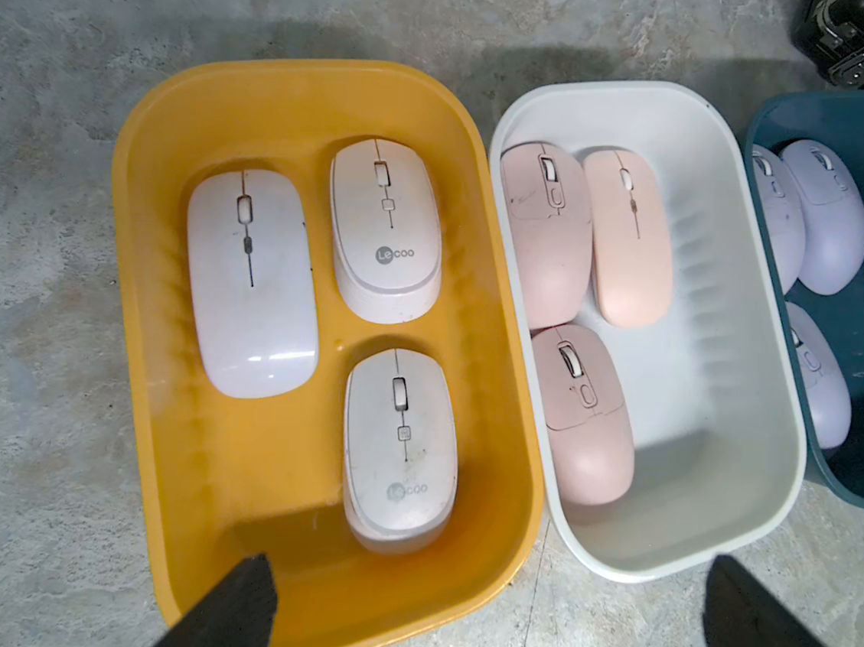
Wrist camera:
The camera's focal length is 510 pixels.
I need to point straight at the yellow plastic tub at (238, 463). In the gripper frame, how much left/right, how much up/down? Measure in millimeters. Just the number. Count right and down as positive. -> [-127, 108]
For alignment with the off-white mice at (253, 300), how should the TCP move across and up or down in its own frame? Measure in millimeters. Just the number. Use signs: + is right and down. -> [-115, 35]
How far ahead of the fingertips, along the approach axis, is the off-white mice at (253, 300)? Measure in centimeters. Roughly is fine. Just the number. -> 16
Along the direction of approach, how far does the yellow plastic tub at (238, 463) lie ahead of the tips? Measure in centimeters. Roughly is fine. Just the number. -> 13
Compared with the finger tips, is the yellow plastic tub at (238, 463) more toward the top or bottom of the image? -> top
